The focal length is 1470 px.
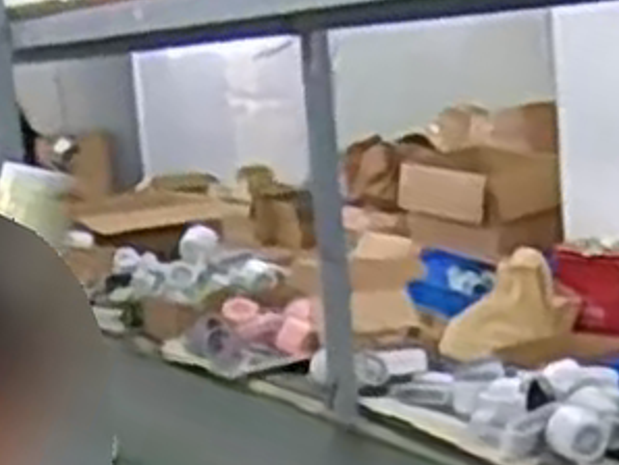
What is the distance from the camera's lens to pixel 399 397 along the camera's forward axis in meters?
2.064

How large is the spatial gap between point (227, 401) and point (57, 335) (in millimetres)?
1445

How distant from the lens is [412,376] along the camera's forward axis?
2113mm

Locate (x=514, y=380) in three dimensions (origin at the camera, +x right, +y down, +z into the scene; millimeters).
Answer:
(264, 193, 1939)

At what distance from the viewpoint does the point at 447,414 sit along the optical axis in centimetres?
193.8

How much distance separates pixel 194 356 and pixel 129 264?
1.702 feet

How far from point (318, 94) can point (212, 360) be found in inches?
23.17

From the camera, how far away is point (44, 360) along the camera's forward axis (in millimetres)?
742

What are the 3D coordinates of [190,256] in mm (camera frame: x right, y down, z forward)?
(-223, 45, 2742)

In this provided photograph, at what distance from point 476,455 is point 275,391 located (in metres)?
0.546

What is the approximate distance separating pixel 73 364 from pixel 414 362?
4.839ft

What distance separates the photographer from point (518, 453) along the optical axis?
1.759 meters

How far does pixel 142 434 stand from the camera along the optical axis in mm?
1978

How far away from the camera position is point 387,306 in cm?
254.6

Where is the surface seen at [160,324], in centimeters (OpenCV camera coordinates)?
(-26.2, 16.3, 258.6)

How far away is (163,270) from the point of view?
2697mm

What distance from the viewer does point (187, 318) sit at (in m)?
2.512
